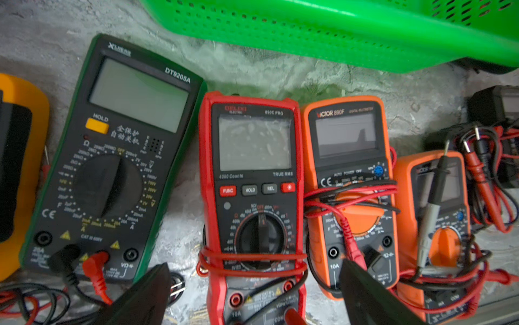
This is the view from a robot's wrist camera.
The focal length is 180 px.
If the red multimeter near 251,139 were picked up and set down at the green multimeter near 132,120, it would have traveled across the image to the left.
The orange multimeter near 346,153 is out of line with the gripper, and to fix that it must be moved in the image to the left.
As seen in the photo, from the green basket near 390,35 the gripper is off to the left.
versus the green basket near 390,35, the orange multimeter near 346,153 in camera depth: farther
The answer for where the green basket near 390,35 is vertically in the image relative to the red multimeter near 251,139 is up.
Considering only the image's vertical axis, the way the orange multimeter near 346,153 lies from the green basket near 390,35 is down.
